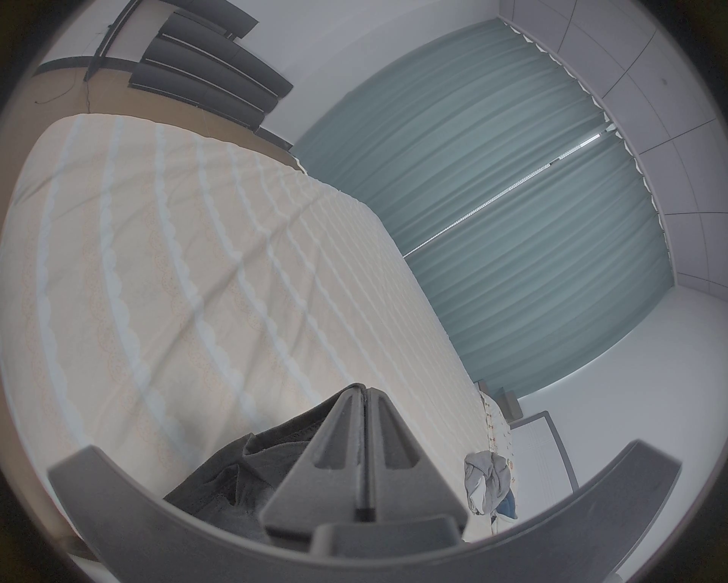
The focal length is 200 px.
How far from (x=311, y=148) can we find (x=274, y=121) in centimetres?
50.6

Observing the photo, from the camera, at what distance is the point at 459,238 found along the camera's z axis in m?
1.400

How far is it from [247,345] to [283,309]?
3.22 inches

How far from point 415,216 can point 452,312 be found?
0.837 meters

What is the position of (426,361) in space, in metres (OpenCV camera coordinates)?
(0.220, 0.244, 0.654)

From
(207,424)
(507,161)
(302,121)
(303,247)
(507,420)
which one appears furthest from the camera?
(302,121)

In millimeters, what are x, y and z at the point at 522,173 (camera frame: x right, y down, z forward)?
(1197, -894, 1087)

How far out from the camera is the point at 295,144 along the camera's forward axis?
1.782m

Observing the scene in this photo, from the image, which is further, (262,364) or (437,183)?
(437,183)

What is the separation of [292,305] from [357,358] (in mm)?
157

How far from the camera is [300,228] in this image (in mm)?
418

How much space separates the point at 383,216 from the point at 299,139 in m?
1.354

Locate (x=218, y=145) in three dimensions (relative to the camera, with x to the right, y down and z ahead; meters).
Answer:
(-0.290, -0.293, 0.280)

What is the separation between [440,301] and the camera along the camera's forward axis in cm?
155.3

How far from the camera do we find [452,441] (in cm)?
49.6

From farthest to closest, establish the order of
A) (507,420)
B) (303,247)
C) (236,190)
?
(507,420), (303,247), (236,190)

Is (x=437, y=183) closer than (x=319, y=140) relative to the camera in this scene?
Yes

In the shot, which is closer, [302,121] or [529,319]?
[529,319]

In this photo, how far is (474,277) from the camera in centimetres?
141.5

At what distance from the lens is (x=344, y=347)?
1.123 feet

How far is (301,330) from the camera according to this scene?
282 mm

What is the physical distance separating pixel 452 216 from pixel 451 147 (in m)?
0.566

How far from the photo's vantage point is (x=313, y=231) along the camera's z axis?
1.518ft
